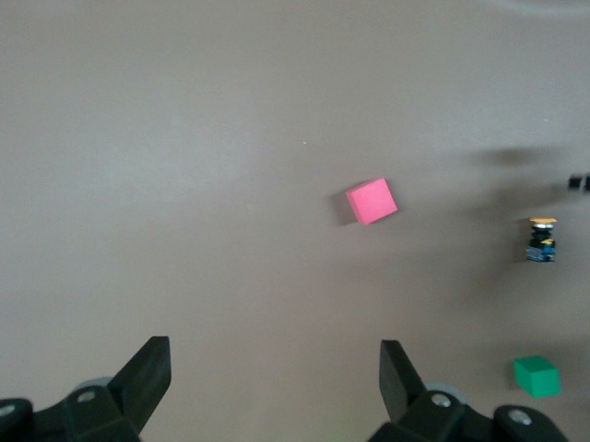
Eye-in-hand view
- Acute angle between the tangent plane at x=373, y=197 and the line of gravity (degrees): 89
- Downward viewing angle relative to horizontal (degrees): 84
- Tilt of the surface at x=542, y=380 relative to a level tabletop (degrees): 2
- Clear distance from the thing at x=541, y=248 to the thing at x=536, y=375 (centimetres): 18.8
